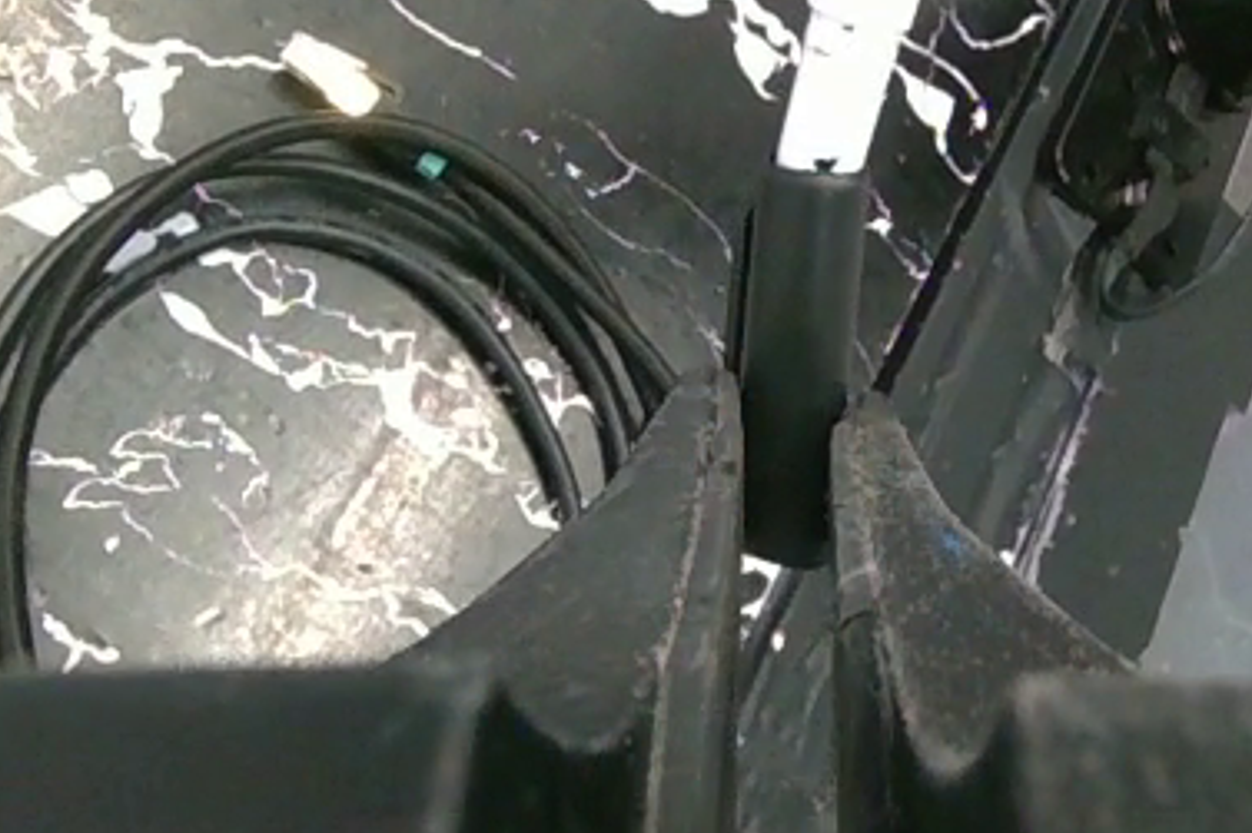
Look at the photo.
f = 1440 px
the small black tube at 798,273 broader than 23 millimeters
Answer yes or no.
No
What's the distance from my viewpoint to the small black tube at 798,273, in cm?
Roughly 13.8 centimeters from the viewpoint.
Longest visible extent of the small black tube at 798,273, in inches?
Looks like 1.4 inches.
